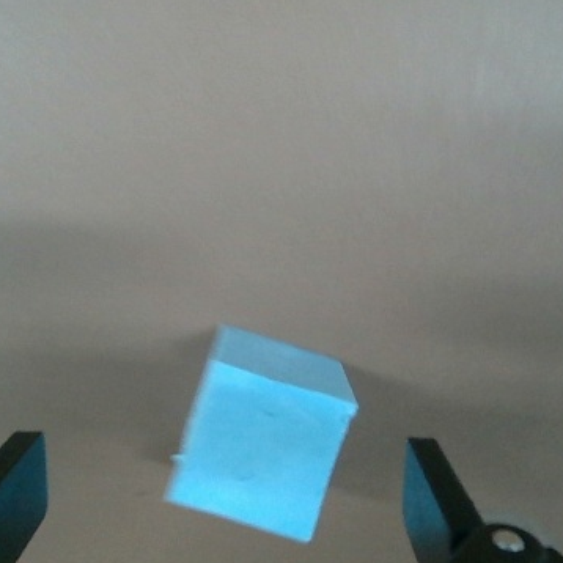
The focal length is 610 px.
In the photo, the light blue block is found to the right of the gripper.
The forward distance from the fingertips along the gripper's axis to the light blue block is 2.7 inches.
